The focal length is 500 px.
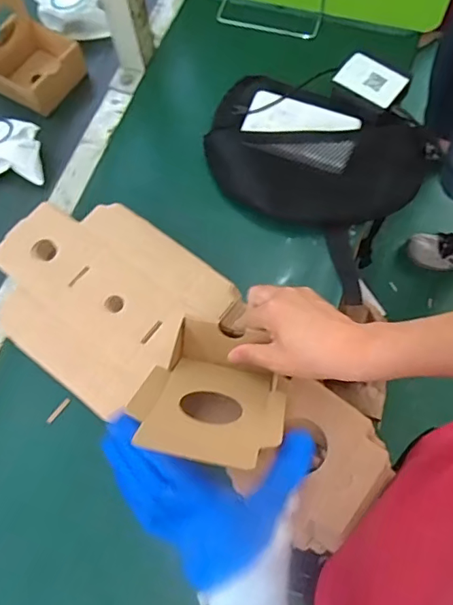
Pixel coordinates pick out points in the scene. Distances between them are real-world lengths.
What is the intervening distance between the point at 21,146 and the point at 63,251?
178 mm

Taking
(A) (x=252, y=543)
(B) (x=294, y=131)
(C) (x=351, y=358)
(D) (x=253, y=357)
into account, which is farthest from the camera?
(B) (x=294, y=131)

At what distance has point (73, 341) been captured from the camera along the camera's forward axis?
0.534m

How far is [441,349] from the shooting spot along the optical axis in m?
0.364

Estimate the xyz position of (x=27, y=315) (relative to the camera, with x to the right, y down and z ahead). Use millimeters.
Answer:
(-216, 14, 550)

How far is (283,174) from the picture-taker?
63.0 cm

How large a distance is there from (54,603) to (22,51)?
70.4 cm

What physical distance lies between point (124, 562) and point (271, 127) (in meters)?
0.522

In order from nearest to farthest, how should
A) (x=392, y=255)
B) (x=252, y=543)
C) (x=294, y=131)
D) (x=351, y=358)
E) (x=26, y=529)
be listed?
1. (x=252, y=543)
2. (x=351, y=358)
3. (x=26, y=529)
4. (x=294, y=131)
5. (x=392, y=255)

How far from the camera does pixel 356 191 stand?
2.006 feet

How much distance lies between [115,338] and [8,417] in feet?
0.500

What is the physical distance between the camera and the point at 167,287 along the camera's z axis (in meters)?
0.549

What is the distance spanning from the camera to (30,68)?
2.484ft

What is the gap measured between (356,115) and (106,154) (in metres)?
0.319

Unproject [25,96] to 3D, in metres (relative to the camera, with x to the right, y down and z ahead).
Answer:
(-0.278, -0.285, 0.702)

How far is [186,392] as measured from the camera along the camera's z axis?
0.433 metres

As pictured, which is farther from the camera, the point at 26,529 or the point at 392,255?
the point at 392,255

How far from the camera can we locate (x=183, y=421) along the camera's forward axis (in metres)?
0.392

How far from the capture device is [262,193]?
61.6 centimetres

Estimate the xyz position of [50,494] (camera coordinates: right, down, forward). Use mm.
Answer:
(-185, 203, 535)

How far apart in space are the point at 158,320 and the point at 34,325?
0.439ft

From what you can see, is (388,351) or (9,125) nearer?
(388,351)

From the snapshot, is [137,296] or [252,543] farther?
[137,296]
